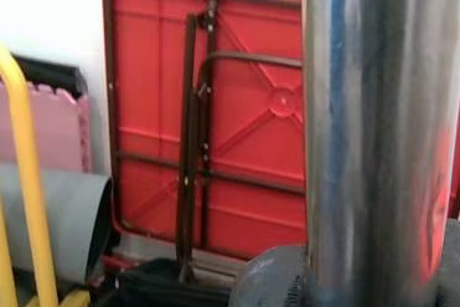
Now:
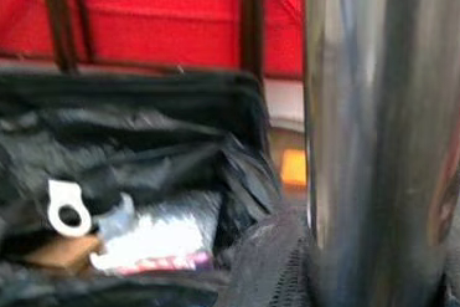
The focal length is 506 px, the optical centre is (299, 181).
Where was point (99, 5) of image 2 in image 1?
[219, 207]
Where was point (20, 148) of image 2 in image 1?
out of view
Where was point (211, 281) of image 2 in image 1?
out of view
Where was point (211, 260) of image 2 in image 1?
out of view
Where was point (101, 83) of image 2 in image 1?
[206, 294]
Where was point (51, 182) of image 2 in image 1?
out of view
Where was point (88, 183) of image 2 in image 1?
out of view
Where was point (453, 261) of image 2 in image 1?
on the gripper
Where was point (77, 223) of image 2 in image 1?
out of view
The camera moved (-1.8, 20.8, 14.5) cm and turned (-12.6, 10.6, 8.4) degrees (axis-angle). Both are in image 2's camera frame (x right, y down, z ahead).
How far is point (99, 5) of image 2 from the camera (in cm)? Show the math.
Match in image 1: (219, 207)
Lens distortion: small
Corrected for the turn = (219, 207) rotated by (12.6, -10.6, -8.4) degrees = (114, 113)
Disparity in y = 113 − 5 = 108 px
Pixels from centre = 113 − 181 = -68 px
Depth = (focal length × move down − pixels from centre × move ahead) ÷ disparity = (506 × 20.8 − (-68) × 14.5) ÷ 108 = (10524.8 − (-986)) ÷ 108 = 11510.8 ÷ 108 = 106.6 cm
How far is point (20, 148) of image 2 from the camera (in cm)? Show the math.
Match in image 1: out of view, so can't triangulate
Estimated depth ≈ 82.7 cm
